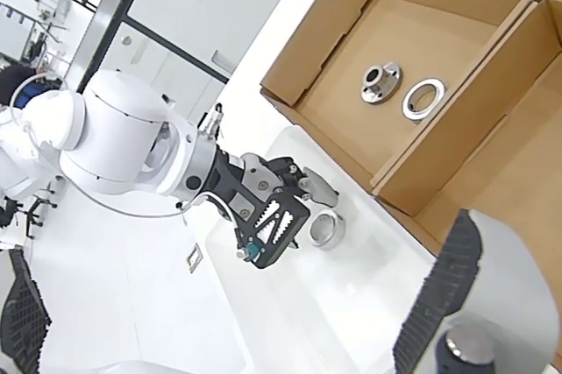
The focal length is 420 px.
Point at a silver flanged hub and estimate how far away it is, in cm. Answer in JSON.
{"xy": [382, 79], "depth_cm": 51.4}
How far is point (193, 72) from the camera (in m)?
1.096
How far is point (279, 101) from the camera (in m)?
0.650
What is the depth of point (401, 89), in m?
0.505
